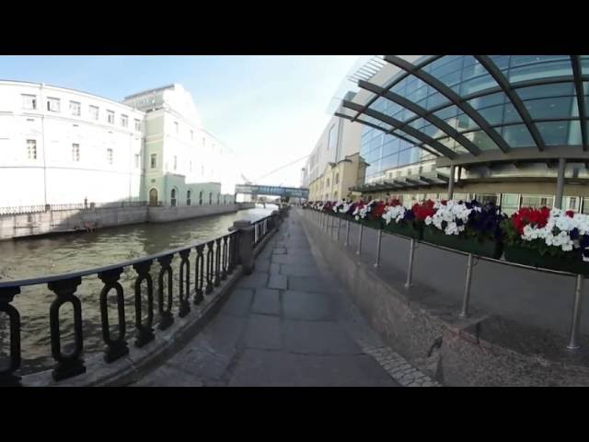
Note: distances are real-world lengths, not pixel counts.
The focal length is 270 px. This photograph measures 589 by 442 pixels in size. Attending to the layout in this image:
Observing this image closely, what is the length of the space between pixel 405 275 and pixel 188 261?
9.73 ft

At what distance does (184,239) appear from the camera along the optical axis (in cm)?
2219

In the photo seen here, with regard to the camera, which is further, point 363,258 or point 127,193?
point 127,193

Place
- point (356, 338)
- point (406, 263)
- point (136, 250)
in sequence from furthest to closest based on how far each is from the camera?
point (136, 250) > point (406, 263) > point (356, 338)

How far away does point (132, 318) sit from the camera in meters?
5.85

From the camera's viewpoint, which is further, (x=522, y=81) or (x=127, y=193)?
(x=127, y=193)

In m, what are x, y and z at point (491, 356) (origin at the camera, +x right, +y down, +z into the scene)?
(1.49, 1.02, 2.01)

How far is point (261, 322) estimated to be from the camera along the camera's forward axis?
3688 millimetres

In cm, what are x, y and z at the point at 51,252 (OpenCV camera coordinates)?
(-1479, 193, 1616)

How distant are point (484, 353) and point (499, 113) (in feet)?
47.7

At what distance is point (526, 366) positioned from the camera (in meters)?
1.89

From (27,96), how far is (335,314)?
35.3 m

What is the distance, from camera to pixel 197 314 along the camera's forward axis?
11.0 ft

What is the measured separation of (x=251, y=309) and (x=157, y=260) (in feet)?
6.09

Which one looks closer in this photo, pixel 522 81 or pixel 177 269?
pixel 522 81

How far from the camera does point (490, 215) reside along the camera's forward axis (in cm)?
245

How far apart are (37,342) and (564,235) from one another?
805 centimetres

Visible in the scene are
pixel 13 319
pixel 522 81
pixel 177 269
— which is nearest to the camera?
pixel 13 319

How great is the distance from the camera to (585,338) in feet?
7.18

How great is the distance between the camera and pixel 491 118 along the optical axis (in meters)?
12.8

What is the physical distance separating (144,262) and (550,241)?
11.0 ft

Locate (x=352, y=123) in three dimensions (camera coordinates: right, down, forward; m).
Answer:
(7.85, -13.25, 36.28)

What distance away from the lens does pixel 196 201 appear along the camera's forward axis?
45031 mm
